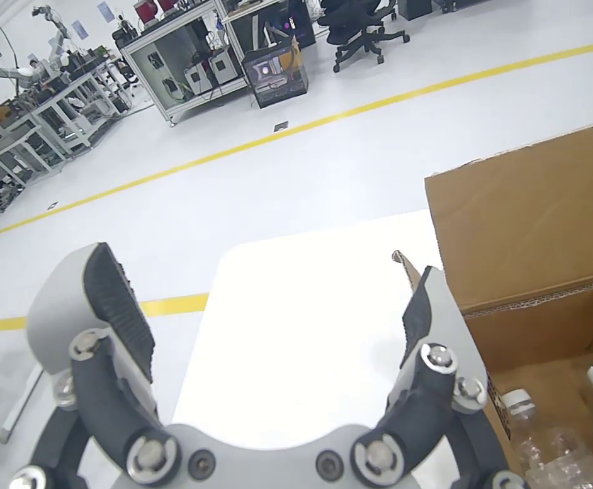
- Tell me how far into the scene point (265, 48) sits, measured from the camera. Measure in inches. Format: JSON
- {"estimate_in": 98.3}
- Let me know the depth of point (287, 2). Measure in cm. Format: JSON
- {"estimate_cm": 287.3}
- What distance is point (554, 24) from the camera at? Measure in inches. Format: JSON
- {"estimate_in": 83.7}
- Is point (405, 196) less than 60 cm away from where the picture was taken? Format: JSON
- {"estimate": false}
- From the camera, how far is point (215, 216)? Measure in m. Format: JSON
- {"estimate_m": 1.864}
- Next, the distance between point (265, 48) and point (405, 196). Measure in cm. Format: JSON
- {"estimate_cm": 190.9}
